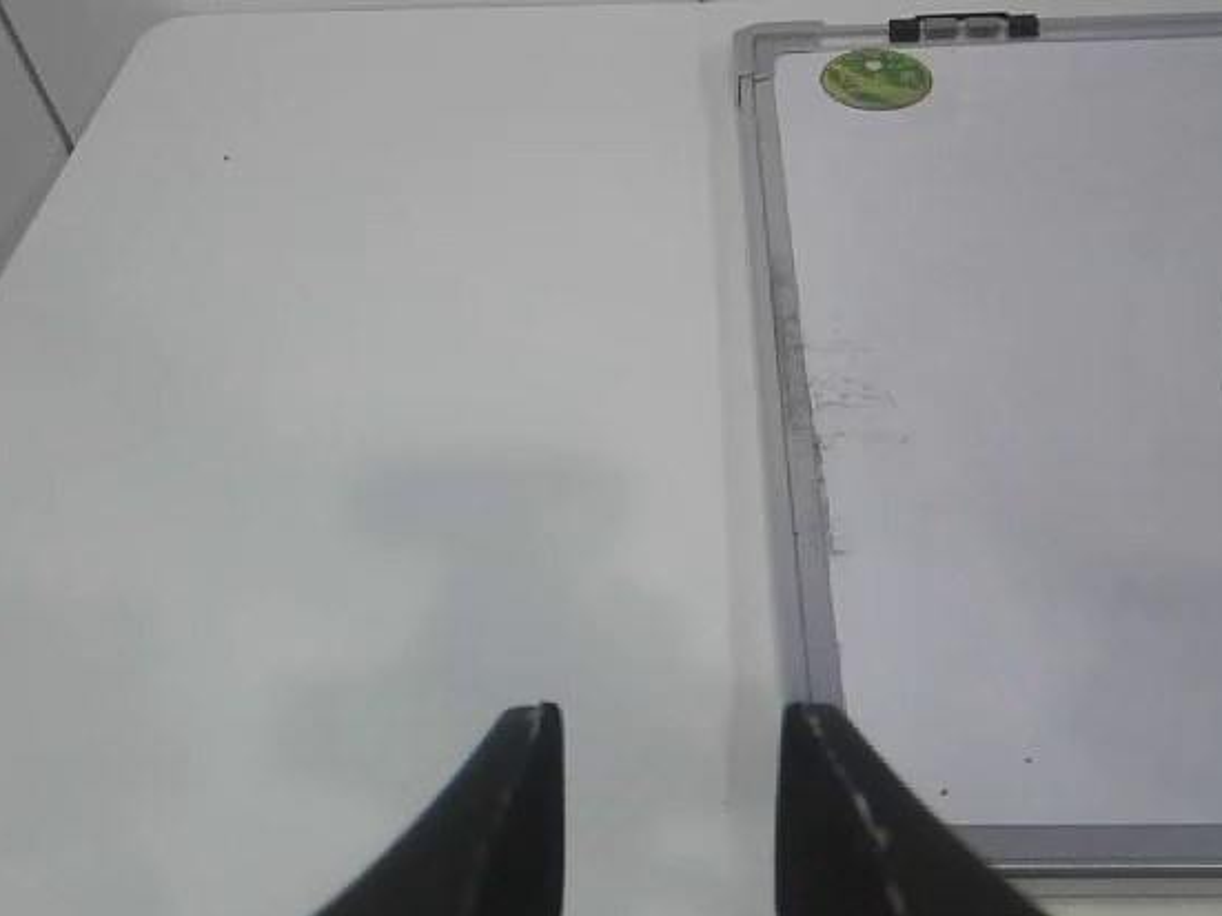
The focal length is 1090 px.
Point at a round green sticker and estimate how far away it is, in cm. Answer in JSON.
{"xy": [874, 78], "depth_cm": 55.9}
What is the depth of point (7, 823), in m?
0.331
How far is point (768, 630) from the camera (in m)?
0.362
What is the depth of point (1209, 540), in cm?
37.6
